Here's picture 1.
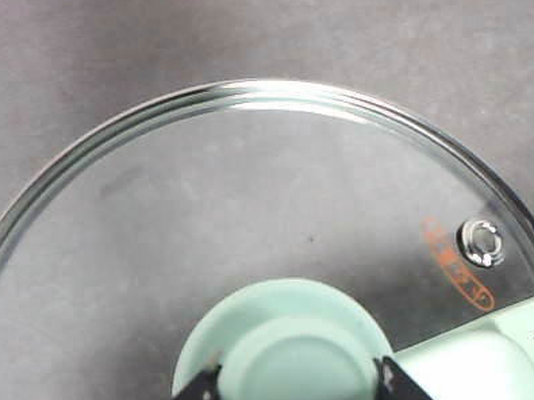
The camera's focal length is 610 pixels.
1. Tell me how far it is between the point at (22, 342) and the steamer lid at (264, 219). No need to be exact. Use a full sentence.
A string stretched from the point at (22, 342) to the steamer lid at (264, 219) would measure 162mm.
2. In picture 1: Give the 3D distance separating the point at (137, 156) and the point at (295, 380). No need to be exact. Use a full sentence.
From the point at (137, 156) to the point at (295, 380) it is 93mm.
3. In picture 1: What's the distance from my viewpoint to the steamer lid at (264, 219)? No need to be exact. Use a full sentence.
The z-distance from the camera to the steamer lid at (264, 219) is 400mm.
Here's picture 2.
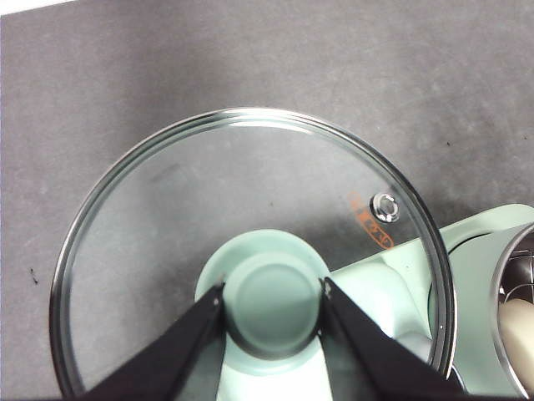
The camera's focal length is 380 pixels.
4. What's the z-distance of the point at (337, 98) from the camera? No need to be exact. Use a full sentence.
The camera's distance to the point at (337, 98) comes out to 441mm.
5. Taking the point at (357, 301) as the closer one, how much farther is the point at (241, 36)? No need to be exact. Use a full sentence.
The range offset of the point at (241, 36) beyond the point at (357, 301) is 143mm.
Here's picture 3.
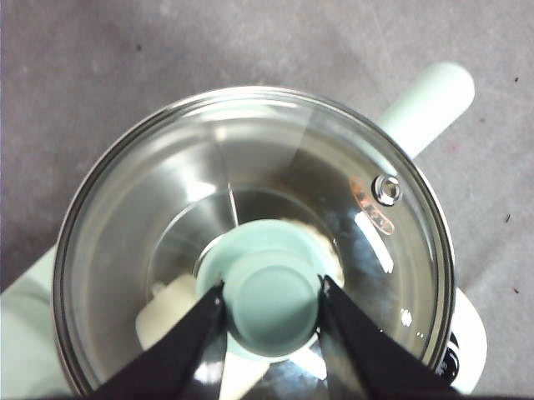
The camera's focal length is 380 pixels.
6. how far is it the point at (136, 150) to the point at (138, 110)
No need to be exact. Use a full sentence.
The direct distance between the point at (136, 150) and the point at (138, 110) works out to 157mm.
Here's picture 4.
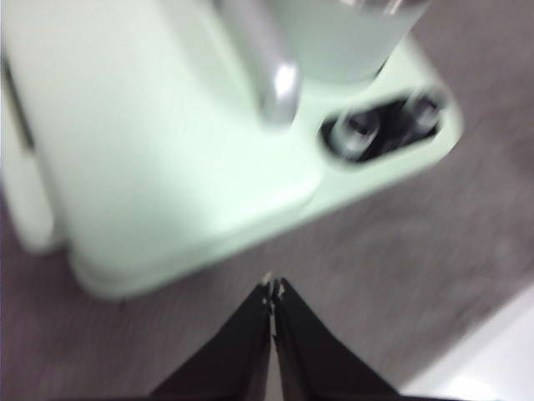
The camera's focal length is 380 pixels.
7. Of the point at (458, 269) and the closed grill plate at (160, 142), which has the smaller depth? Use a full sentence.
From the camera's viewpoint, the closer of the point at (458, 269) and the closed grill plate at (160, 142) is the closed grill plate at (160, 142).
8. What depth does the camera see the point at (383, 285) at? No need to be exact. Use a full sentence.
The point at (383, 285) sits 341mm from the camera.
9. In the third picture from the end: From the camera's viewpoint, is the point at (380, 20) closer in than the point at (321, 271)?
no
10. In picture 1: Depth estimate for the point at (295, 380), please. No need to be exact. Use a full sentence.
The range from the camera to the point at (295, 380) is 104mm.
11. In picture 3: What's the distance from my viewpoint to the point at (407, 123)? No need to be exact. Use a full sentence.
Along the camera's viewing axis, the point at (407, 123) is 197mm out.
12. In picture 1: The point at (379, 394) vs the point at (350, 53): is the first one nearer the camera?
yes
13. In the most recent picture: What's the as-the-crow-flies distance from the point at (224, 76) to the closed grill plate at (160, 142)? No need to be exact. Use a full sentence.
Between the point at (224, 76) and the closed grill plate at (160, 142), the distance is 75mm.
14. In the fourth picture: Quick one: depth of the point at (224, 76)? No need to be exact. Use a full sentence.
The point at (224, 76) lies at roughly 277mm from the camera.
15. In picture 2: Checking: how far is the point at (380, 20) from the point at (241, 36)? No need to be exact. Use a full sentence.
Taking depth into account, the point at (380, 20) and the point at (241, 36) are 178mm apart.
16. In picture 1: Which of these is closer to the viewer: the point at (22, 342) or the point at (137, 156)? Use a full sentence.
Between the point at (22, 342) and the point at (137, 156), the one more in the foreground is the point at (137, 156).
